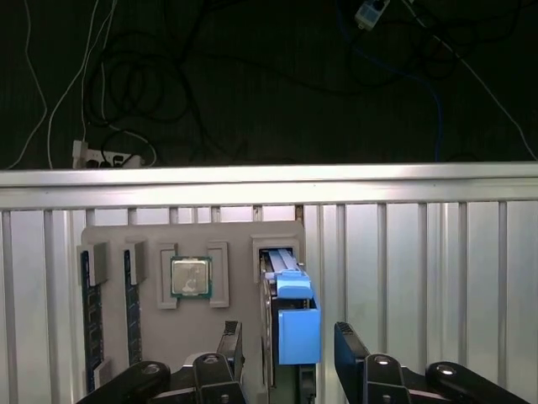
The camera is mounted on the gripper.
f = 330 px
Left or right: which way does the processor chip travel to reach the power strip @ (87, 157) in this shot?

left

If you start at the power strip and move toward the processor chip in the picture, do you go down or up?

down

What depth direction, closer to the camera or farther from it, takes the processor chip to the power strip?

farther

From this view, does the processor chip appear narrower than 7cm? Write 1 for yes and 0 for no.

1

